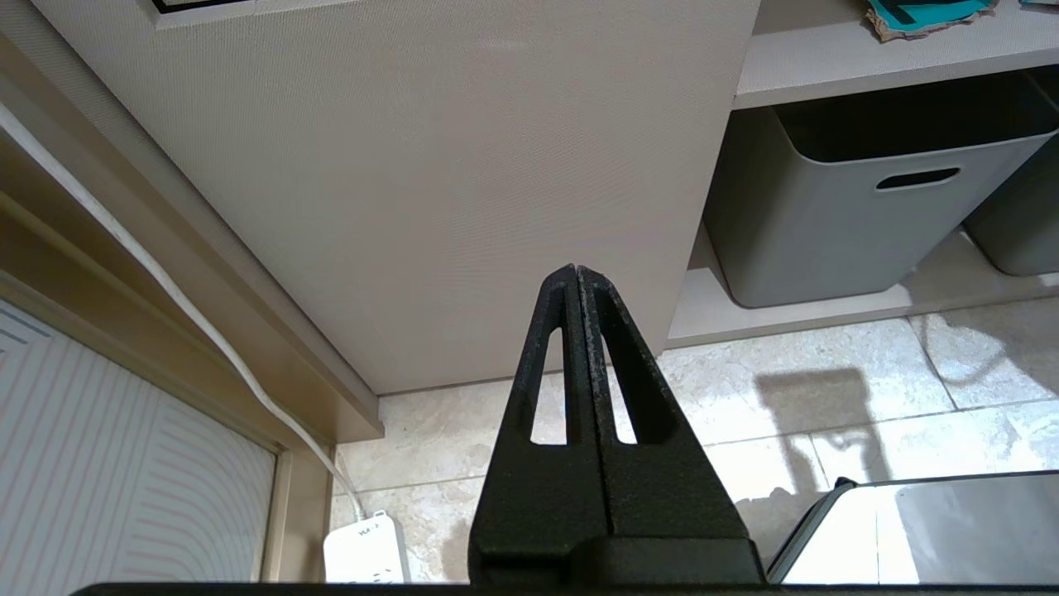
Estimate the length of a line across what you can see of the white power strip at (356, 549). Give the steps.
Physical span: about 10.6 cm
Endpoints: (323, 552), (404, 545)
Apparent span = sqrt((404 - 323)^2 + (552 - 545)^2) = 81 px
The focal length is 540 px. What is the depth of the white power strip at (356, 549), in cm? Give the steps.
Distance = focal length * physical span / apparent span = 540 * 10.6 / 81 = 70.7 cm
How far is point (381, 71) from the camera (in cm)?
33.8
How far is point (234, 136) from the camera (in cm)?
36.6
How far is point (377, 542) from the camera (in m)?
0.690
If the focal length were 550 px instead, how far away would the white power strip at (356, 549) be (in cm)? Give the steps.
Distance = focal length * physical span / apparent span = 550 * 10.6 / 81 = 72.0 cm
